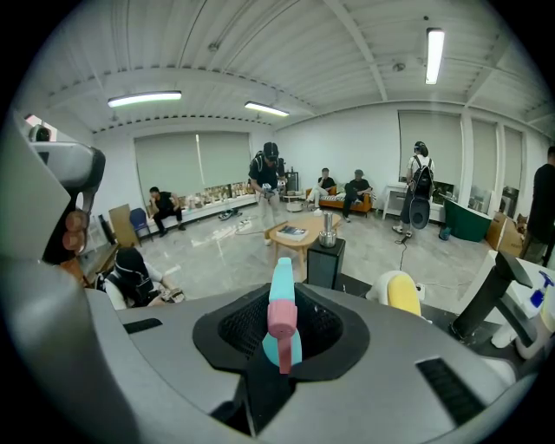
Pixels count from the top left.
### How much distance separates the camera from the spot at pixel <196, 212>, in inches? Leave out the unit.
124

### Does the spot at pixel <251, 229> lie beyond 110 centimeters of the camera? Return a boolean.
True

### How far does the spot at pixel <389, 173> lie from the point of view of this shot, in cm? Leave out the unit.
235

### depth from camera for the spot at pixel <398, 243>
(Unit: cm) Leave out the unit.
157

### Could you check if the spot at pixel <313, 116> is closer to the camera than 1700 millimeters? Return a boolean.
False

